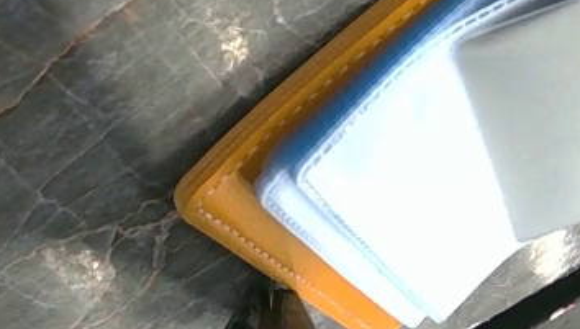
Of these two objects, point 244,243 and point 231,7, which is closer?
point 231,7

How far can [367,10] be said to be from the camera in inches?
4.13

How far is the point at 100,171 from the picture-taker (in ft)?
0.331

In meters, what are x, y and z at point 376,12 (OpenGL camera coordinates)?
(0.012, 0.022, -0.104)

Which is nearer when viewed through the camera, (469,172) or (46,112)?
(46,112)

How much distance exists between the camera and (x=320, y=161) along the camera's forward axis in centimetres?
10.7

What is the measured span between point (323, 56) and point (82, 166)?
1.49 inches

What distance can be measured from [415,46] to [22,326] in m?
0.078

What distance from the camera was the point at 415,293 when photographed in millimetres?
151

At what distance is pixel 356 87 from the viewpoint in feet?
0.352

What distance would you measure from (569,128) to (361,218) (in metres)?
0.042

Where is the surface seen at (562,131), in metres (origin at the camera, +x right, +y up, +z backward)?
(0.050, 0.006, -0.130)

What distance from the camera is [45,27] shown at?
0.081 meters

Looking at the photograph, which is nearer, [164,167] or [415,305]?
[164,167]

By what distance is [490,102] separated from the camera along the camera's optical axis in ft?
0.394

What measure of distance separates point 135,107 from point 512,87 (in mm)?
62

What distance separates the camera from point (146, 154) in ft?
0.339

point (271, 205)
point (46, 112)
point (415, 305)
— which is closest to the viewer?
point (46, 112)

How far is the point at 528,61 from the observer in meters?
0.114

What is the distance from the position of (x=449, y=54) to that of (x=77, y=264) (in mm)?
67

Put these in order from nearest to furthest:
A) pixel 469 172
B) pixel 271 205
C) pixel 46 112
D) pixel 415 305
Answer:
pixel 46 112, pixel 271 205, pixel 469 172, pixel 415 305

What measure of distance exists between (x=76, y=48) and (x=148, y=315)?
6.3 centimetres

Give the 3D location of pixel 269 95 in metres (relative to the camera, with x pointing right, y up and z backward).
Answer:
(-0.003, 0.010, -0.107)
